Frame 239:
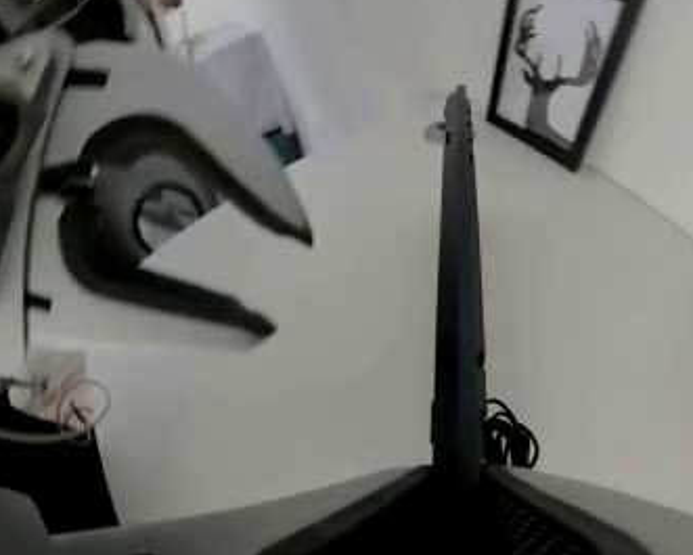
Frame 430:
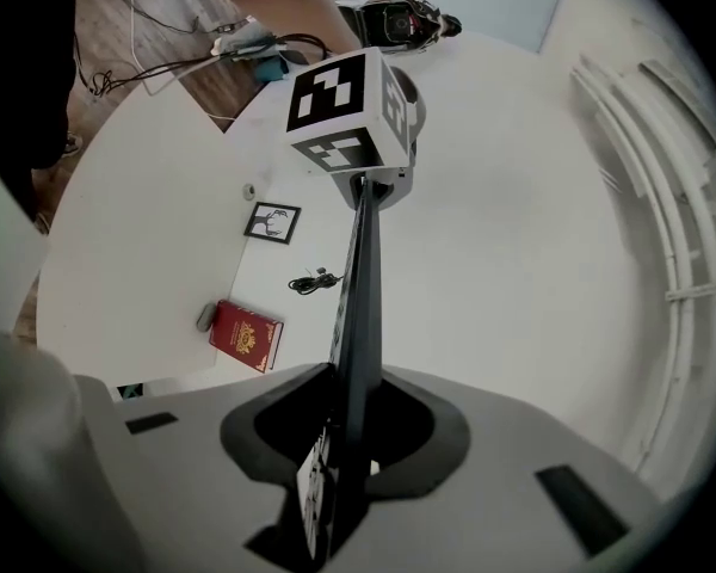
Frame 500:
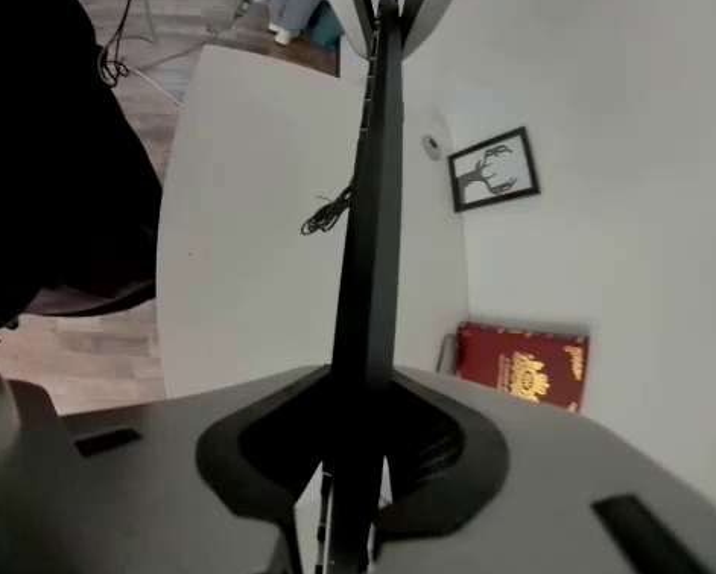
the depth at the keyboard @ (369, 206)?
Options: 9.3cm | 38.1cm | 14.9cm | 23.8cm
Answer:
9.3cm
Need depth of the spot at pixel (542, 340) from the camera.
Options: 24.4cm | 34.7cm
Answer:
34.7cm
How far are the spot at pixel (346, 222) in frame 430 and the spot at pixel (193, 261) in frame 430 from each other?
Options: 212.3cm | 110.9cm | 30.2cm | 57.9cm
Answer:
57.9cm
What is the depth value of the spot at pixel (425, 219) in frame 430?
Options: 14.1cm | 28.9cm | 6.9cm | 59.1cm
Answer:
59.1cm
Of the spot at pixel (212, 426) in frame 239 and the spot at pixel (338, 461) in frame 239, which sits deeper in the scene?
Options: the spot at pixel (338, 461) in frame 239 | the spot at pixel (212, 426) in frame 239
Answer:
the spot at pixel (212, 426) in frame 239
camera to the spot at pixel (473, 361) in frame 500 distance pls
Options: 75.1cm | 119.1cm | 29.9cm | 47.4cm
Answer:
47.4cm
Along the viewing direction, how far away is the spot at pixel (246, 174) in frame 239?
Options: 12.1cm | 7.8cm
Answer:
12.1cm
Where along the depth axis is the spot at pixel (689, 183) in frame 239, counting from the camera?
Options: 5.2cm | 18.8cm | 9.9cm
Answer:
18.8cm
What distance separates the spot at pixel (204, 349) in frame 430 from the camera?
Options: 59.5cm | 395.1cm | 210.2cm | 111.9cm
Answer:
59.5cm
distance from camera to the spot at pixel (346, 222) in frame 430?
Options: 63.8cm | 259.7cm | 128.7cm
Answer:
63.8cm
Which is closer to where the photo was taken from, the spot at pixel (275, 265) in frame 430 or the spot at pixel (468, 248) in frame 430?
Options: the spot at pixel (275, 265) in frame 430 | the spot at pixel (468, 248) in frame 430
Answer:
the spot at pixel (468, 248) in frame 430
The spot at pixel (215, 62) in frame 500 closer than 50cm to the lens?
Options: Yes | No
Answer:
Yes
